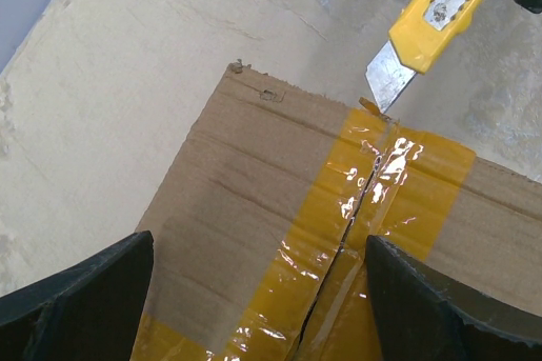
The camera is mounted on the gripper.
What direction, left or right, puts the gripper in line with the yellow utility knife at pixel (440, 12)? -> Right.
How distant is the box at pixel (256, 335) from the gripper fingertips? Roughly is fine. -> Approximately 33 mm.
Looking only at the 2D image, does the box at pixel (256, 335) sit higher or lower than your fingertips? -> Lower.
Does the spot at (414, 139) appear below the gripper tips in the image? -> No.
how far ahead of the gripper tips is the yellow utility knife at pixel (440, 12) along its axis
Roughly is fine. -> Approximately 79 mm.
